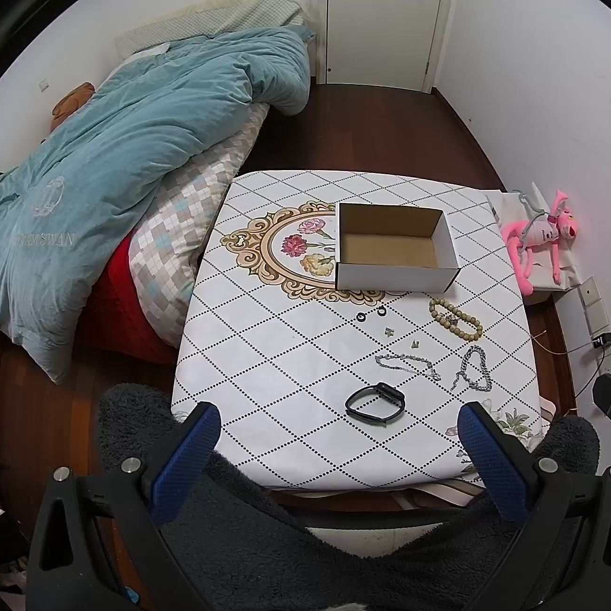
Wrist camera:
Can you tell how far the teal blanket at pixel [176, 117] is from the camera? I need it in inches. 16.0 inches
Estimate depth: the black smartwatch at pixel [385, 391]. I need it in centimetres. 36.7 centimetres
